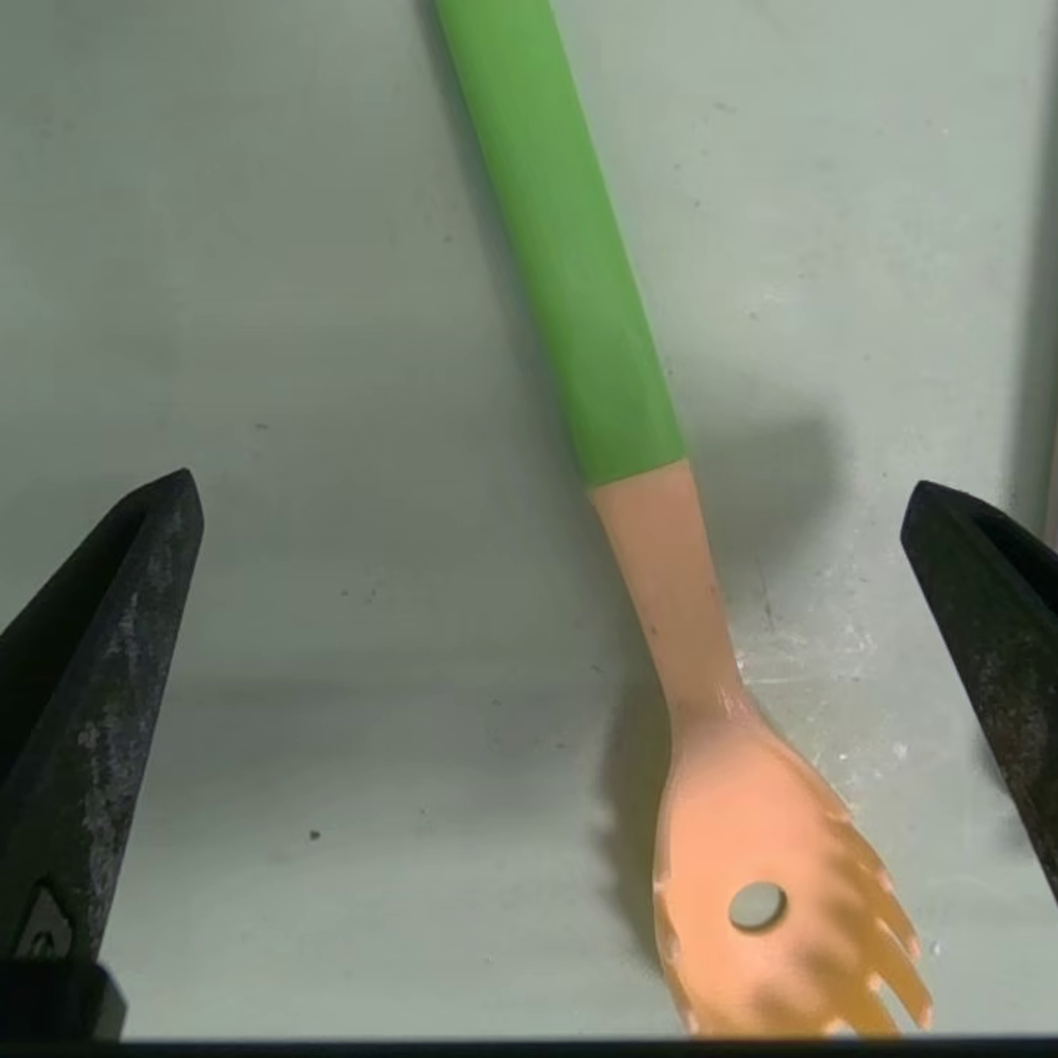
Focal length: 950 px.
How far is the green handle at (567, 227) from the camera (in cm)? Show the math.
True size ≈ 1.4 cm
Edges: (513, 245), (611, 214)
Apparent size = √((611 - 513)² + (245 - 214)²) = 103 px
Distance from the camera = focal length × true size / apparent size = 950 × 1.4 / 103 = 12.9 cm
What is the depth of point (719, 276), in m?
0.138
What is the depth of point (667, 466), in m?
0.130
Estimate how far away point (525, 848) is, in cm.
15.1
